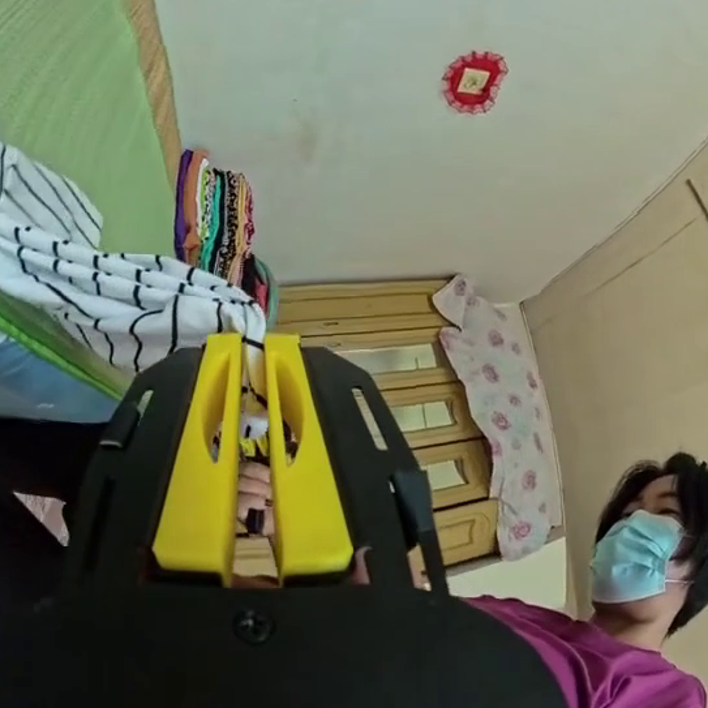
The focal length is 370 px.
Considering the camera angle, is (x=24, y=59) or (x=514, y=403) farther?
(x=514, y=403)

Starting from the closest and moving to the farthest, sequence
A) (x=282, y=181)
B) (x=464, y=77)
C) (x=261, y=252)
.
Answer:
(x=464, y=77), (x=282, y=181), (x=261, y=252)

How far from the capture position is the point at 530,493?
3166mm

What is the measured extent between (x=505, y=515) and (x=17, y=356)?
143.30 inches

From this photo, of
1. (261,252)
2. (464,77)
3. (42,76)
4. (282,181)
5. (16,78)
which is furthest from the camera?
(261,252)

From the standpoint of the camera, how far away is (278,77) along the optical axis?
56.24 inches

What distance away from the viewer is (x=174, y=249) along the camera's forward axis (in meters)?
1.461

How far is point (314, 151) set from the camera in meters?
1.949

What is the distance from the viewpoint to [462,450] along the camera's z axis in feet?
10.666

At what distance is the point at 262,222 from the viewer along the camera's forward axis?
246.3 cm

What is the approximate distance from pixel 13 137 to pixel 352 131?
1.898 metres

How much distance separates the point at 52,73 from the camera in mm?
347

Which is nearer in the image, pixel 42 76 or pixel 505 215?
pixel 42 76

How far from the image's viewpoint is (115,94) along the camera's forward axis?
674 millimetres

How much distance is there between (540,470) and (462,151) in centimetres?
282.5

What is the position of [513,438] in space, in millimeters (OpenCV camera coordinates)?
(1460, 740, 3177)

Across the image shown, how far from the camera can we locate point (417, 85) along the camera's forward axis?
63.94 inches

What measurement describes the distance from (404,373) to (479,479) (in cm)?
117.4

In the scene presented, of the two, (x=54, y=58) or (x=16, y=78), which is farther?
(x=54, y=58)

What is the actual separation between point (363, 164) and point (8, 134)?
213.3 cm

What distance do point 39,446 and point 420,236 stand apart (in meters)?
2.998

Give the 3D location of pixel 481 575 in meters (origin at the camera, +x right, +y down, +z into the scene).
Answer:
(1.267, 1.956, 2.949)

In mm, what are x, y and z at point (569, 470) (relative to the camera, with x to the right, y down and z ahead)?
(2734, 1382, 4124)
